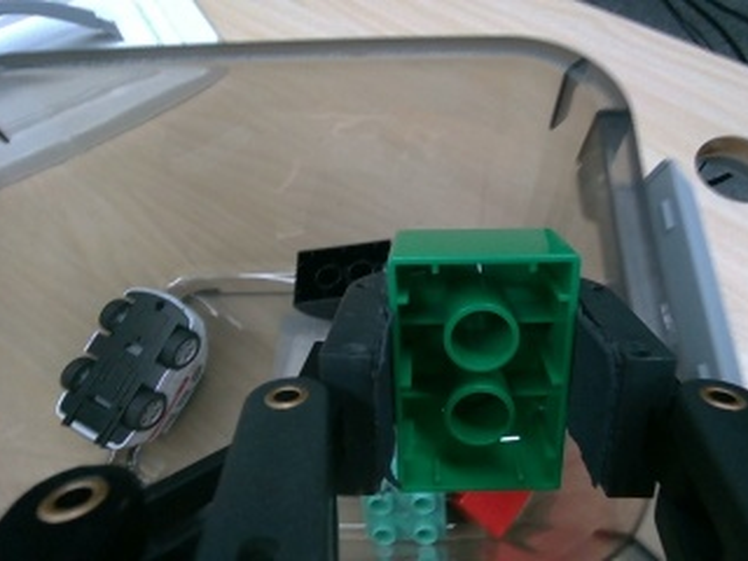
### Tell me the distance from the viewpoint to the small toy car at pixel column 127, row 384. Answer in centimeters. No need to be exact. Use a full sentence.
The small toy car at pixel column 127, row 384 lies at roughly 21 cm from the camera.

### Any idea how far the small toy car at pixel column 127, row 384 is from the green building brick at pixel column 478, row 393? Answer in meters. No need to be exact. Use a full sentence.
Taking depth into account, the small toy car at pixel column 127, row 384 and the green building brick at pixel column 478, row 393 are 0.18 m apart.

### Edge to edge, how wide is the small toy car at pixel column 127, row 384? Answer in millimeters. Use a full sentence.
The span of the small toy car at pixel column 127, row 384 from edge to edge is 47 mm.

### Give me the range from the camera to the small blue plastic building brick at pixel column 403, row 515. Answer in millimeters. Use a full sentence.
The camera is separated from the small blue plastic building brick at pixel column 403, row 515 by 195 mm.

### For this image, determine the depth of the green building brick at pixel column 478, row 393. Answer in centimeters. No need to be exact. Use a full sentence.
The range from the camera to the green building brick at pixel column 478, row 393 is 9 cm.

